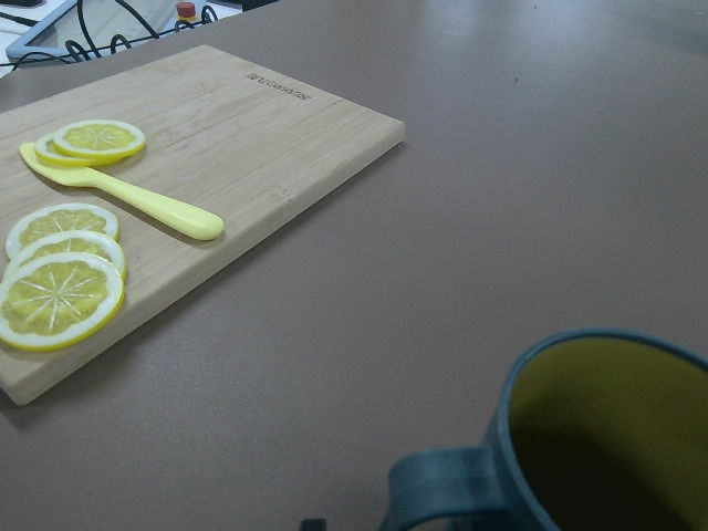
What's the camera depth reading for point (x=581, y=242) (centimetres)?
35 cm
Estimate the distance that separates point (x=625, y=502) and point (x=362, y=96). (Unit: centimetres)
41 cm
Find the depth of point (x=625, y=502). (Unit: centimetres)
17 cm
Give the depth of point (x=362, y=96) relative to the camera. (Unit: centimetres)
49 cm
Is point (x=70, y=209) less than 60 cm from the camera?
yes
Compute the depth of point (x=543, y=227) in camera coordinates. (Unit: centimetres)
36 cm
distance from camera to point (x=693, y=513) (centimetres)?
15 cm
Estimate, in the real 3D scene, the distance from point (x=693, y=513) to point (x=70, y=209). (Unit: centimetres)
33 cm
